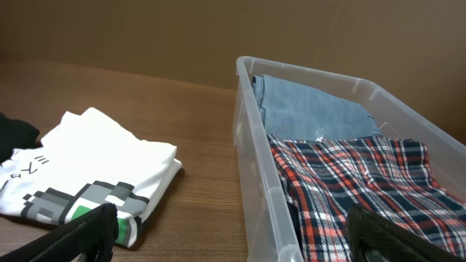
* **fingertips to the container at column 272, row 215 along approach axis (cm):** 3.7
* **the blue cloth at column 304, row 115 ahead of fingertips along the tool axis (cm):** 27.8
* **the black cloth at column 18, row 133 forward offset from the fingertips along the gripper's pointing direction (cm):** 19.5
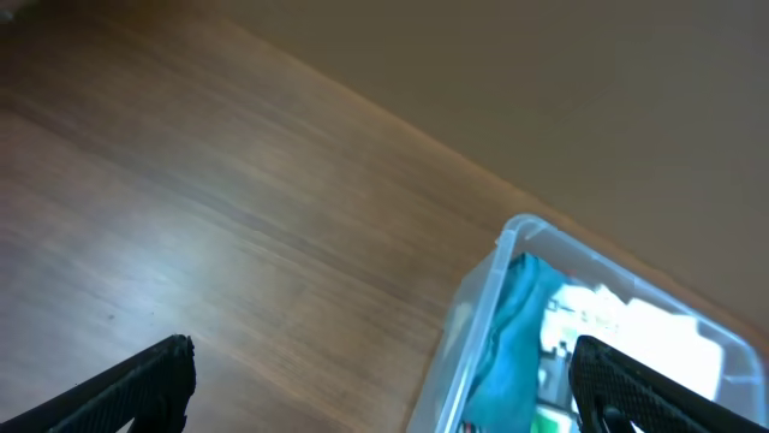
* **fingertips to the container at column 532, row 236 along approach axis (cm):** 25.5
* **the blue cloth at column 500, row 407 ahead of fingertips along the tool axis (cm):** 15.0
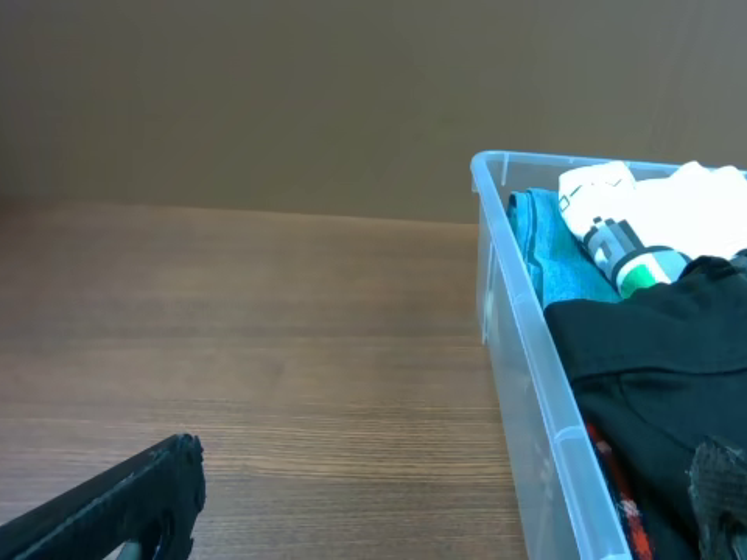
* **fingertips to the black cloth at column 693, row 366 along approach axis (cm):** 9.0
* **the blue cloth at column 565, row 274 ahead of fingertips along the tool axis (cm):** 23.4
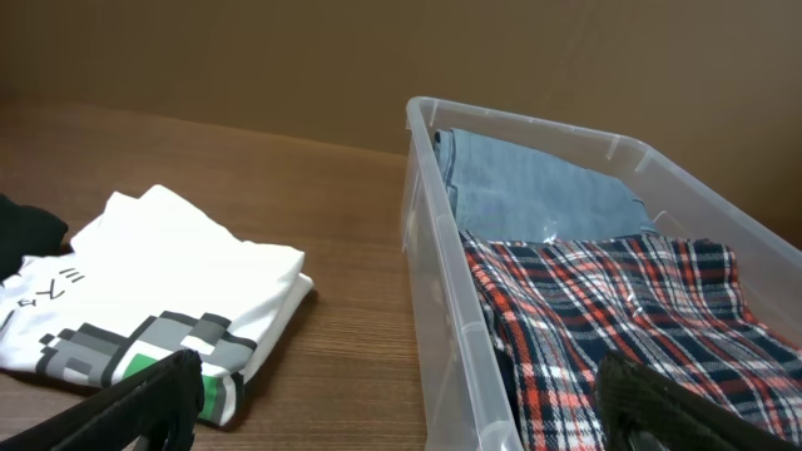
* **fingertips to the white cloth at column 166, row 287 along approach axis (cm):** 15.7
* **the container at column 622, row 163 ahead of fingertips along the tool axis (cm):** 36.8
